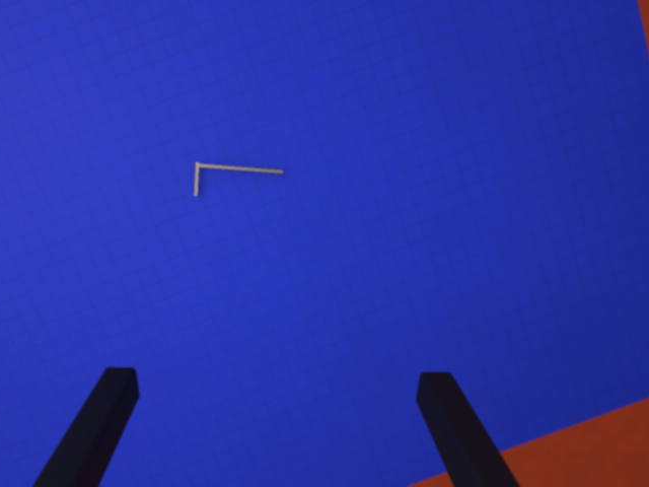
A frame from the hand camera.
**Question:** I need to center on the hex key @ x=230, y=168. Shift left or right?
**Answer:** Left.

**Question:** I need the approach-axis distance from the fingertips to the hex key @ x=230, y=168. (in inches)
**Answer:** Approx. 4.7 inches.

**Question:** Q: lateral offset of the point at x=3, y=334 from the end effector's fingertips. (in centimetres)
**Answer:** 16.5 centimetres to the left.

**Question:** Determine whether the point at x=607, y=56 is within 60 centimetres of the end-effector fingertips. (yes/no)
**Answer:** Yes.

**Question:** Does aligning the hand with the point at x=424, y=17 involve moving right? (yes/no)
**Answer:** Yes.

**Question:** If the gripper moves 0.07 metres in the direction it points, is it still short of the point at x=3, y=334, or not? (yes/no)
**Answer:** Yes.

